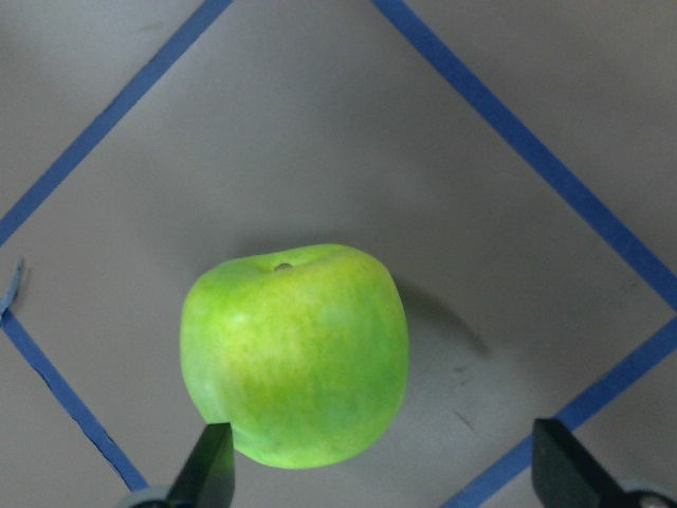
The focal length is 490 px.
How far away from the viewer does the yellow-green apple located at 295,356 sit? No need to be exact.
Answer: approximately 14 centimetres
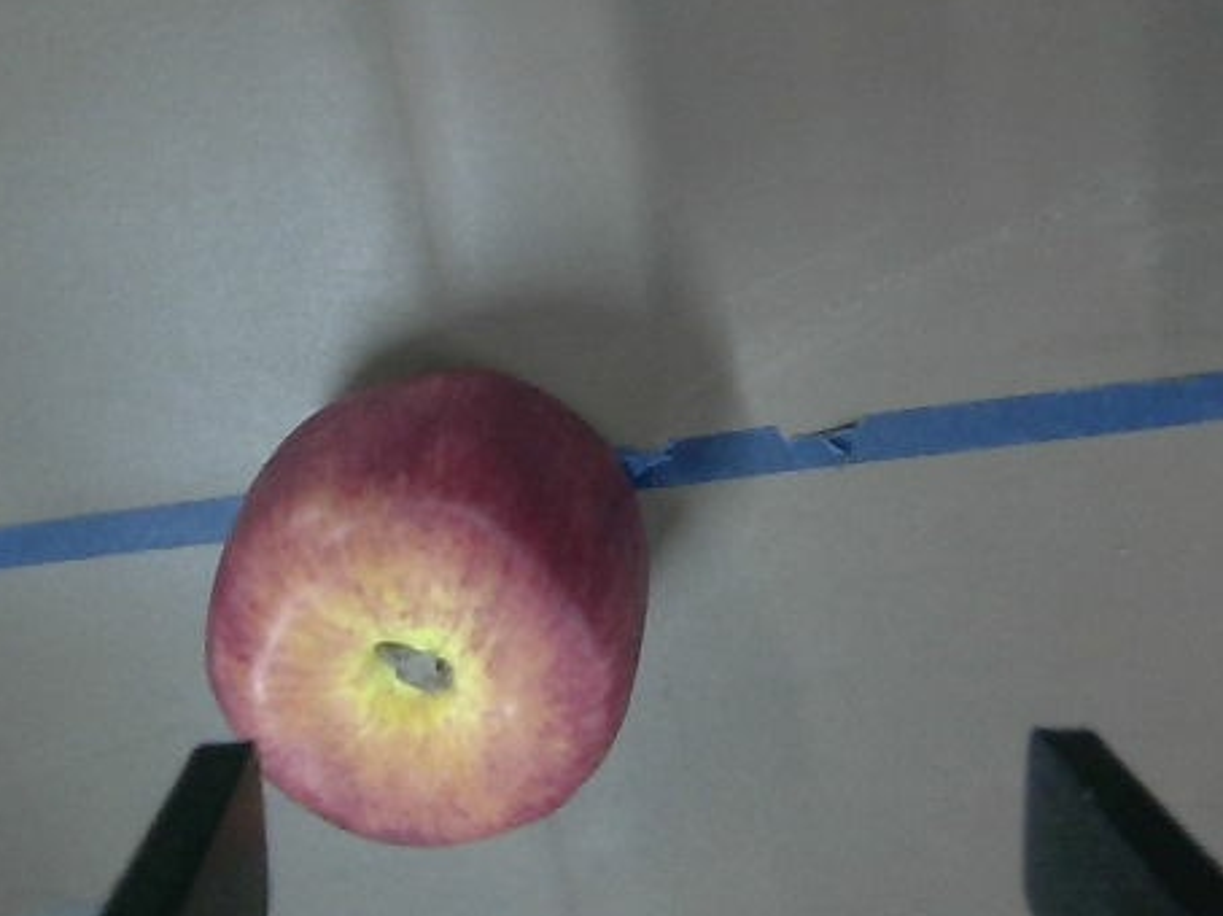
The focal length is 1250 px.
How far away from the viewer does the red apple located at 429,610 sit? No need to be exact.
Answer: approximately 19 centimetres
